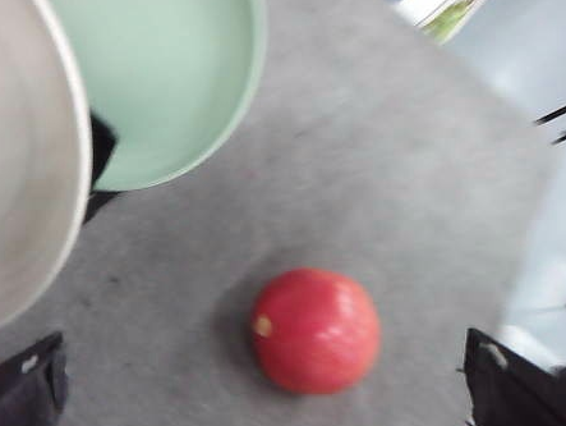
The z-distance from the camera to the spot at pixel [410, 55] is 34 inches.
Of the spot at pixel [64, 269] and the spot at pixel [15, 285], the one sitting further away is the spot at pixel [64, 269].
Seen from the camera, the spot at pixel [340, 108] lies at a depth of 27 inches.
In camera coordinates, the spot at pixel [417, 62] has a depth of 33 inches.
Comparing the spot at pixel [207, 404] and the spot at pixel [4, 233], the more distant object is the spot at pixel [207, 404].
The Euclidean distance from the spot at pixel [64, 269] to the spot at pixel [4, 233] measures 4 inches.
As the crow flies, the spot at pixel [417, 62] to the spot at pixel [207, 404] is 25 inches.
